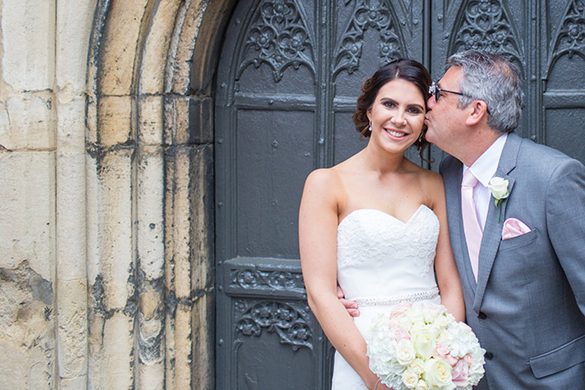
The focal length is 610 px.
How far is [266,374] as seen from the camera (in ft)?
10.1

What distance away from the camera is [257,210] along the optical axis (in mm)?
3000

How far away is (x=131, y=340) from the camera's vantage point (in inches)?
110

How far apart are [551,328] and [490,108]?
0.80m

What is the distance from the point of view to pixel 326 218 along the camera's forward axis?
226 centimetres

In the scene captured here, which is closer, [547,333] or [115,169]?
[547,333]

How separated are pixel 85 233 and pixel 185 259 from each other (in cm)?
47

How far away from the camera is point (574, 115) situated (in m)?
2.68

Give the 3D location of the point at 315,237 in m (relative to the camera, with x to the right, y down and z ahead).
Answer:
(0.08, 0.16, 2.24)

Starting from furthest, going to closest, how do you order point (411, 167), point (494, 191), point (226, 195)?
1. point (226, 195)
2. point (411, 167)
3. point (494, 191)

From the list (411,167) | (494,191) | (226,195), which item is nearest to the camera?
(494,191)

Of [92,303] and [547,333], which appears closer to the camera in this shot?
[547,333]

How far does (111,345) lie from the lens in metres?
2.76

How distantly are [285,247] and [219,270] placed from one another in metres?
0.36

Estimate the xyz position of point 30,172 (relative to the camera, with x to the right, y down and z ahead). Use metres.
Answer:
(-1.13, -0.10, 2.63)

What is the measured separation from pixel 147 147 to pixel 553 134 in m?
1.82

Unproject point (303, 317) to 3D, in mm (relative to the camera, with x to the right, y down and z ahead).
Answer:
(56, 602, 2971)

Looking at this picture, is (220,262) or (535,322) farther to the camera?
(220,262)

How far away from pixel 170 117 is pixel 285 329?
1175mm

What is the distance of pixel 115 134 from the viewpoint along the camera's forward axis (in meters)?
2.69

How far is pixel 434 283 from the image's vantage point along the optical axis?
2424 mm

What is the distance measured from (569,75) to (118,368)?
7.94 ft

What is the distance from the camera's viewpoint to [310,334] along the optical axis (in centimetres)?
298
